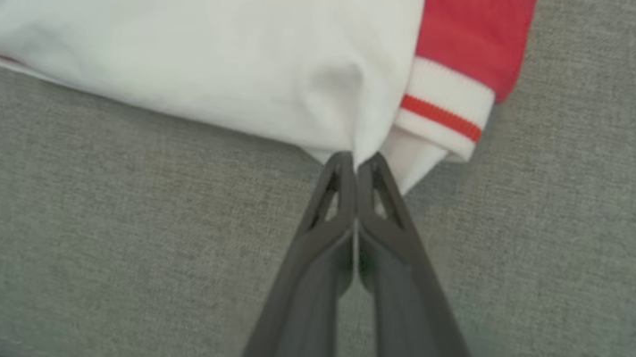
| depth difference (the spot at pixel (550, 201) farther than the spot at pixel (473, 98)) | 2.0 cm |
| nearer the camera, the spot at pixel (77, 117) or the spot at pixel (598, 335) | The spot at pixel (598, 335) |
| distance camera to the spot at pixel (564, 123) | 13.3 cm |
